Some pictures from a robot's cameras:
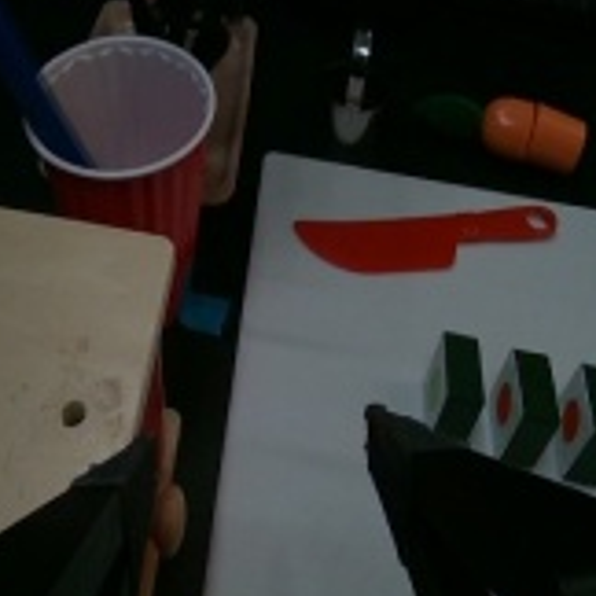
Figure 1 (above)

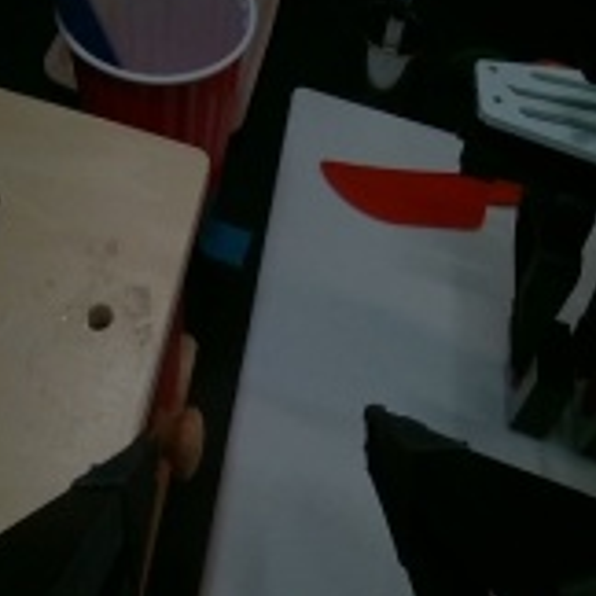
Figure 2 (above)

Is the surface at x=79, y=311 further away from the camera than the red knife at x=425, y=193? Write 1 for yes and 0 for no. 0
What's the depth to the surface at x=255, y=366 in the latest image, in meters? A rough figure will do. Somewhere near 0.32 m.
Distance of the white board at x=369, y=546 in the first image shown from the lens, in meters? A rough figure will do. Its depth is about 0.30 m.
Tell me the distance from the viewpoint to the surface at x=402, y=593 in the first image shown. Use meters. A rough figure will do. Approximately 0.29 m.
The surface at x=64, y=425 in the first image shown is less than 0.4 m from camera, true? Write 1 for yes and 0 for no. 1
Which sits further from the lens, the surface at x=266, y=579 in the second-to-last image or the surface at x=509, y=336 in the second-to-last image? The surface at x=509, y=336 in the second-to-last image is the more distant one.
